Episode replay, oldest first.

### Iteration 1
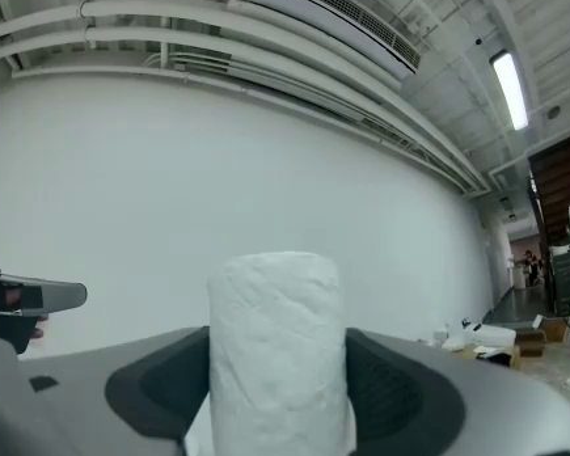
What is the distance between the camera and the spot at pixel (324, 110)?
5.1 ft.

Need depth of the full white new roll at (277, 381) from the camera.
0.2 ft.


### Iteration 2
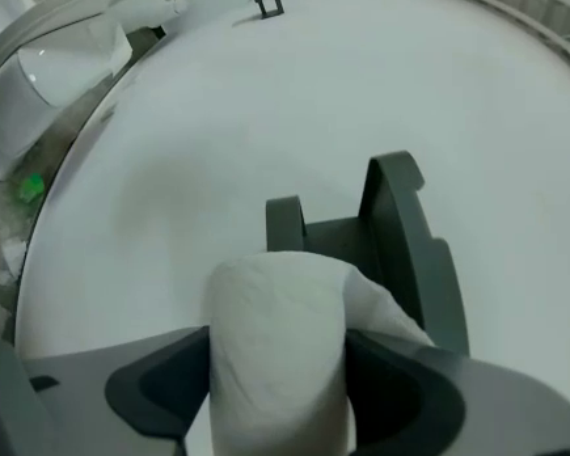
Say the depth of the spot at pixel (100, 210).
0.9 ft.

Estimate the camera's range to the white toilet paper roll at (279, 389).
0.2 ft.

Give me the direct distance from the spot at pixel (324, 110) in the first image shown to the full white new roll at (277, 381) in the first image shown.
6.1 ft.

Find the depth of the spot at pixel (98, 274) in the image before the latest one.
2.2 ft.

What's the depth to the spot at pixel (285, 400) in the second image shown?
0.2 ft.

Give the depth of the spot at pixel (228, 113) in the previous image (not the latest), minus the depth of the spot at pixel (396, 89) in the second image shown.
3.1 ft.

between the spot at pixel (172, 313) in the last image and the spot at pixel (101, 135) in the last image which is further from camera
The spot at pixel (101, 135) in the last image.

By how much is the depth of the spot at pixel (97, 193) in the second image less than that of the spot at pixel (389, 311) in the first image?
3.5 ft.

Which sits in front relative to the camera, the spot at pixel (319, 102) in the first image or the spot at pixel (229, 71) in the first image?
The spot at pixel (229, 71) in the first image.

